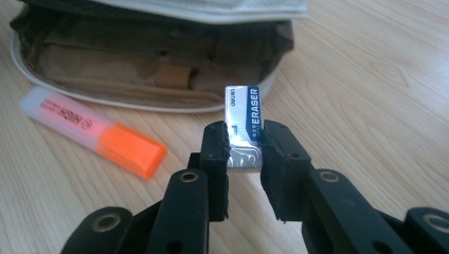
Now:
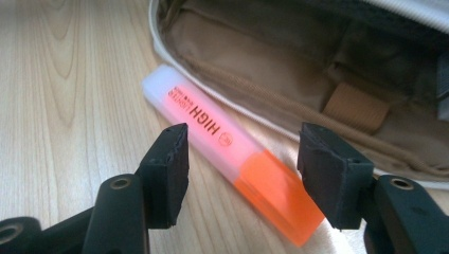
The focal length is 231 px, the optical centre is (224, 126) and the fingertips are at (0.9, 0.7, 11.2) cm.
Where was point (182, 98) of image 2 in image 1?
[51, 105]
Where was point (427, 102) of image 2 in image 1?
[222, 60]
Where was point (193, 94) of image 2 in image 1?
[60, 101]
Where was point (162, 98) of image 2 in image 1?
[35, 110]
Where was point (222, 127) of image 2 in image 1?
[84, 117]
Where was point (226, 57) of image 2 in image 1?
[85, 69]
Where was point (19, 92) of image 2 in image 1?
out of view
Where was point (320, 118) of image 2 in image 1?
[155, 89]
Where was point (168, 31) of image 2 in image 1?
[37, 62]
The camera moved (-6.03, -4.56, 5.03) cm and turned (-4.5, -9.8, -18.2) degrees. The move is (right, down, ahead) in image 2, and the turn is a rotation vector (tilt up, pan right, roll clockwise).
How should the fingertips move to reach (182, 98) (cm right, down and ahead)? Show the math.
In image 1: (51, 105)
Lens distortion: small
With the camera's turn undone = (51, 105) rotated by (4.5, 9.8, 18.2) degrees = (119, 47)
Shift in x = 119 - 182 = -63 px
Pixels from centre = 119 - 224 = -105 px
Depth = (focal length * move right - pixels from centre * move ahead) / shift = (231 * (-6.03) - (-105) * 5.03) / (-63) = (-1392.93 - (-528.15)) / (-63) = -864.78 / (-63) = 13.7 cm
Right of the camera = (x - centre x) * depth / focal length = (182 - 224) * 13.7 / 231 = -2.5 cm
Down from the camera = (y - centre y) * depth / focal length = (98 - 126) * 13.7 / 231 = -1.7 cm
Offset = (right, down, depth) - fingertips = (-2.5, -1.7, 13.7) - (0.9, 0.7, 11.2) = (-3.4, -2.4, 2.5) cm
If I closed now, would that point be between the fingertips? no
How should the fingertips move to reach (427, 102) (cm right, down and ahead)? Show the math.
In image 1: (222, 60)
Lens distortion: small
With the camera's turn undone = (222, 60) rotated by (4.5, 9.8, 18.2) degrees = (287, 48)
Shift in x = 287 - 427 = -140 px
Pixels from centre = 287 - 224 = 63 px
Depth = (focal length * move right - pixels from centre * move ahead) / shift = (231 * (-6.03) - 63 * 5.03) / (-140) = (-1392.93 - 316.89) / (-140) = -1709.82 / (-140) = 12.2 cm
Right of the camera ≈ 10.9 cm
Down from the camera ≈ -1.3 cm
Offset = (right, down, depth) - fingertips = (10.9, -1.3, 12.2) - (0.9, 0.7, 11.2) = (10.0, -2.0, 1.0) cm
If I closed now, would that point be between the fingertips? no
